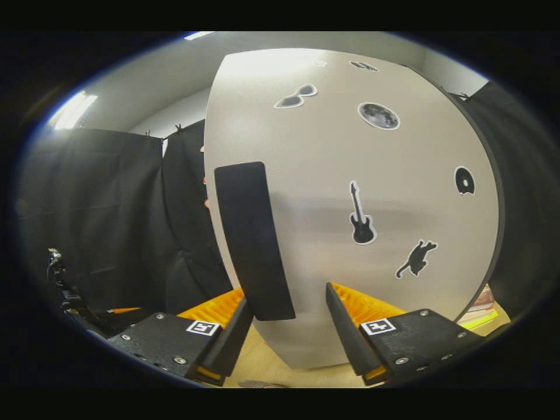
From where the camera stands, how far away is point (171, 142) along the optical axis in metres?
1.094

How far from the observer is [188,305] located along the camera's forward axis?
0.946 m

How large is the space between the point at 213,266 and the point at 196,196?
0.498 metres

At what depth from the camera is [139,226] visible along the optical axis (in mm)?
875

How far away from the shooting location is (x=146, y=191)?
87.2 cm

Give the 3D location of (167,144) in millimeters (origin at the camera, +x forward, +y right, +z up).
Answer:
(1098, -827, 546)

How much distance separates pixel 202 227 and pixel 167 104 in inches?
88.12

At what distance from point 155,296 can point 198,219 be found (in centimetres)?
64.5

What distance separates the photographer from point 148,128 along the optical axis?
5.941 feet

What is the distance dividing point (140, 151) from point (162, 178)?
263mm

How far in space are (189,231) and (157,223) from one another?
0.214 m

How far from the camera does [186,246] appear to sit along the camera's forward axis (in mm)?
1024

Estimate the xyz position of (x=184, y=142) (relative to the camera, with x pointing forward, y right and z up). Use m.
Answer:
(1.067, -0.655, 0.526)

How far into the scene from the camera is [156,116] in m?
1.808

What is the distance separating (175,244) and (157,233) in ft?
0.456

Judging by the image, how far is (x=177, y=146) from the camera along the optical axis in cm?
107.4

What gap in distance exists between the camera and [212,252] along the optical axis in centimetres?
106.5

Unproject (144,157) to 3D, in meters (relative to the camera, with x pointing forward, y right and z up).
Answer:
(0.856, -0.817, 0.360)
